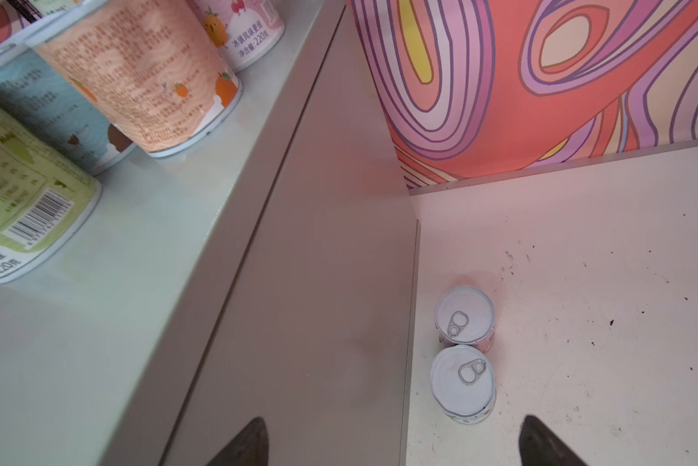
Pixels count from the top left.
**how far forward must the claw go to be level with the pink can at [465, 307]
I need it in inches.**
about 10.0 inches

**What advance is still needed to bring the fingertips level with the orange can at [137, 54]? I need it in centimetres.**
about 11.2 centimetres

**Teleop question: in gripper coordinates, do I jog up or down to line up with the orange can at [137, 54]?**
up

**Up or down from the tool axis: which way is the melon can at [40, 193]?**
up

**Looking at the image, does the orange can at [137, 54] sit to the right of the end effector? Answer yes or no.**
no

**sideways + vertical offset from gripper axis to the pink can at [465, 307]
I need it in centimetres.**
right: 10.3 centimetres, down: 13.2 centimetres

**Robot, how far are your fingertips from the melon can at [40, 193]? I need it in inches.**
about 8.3 inches

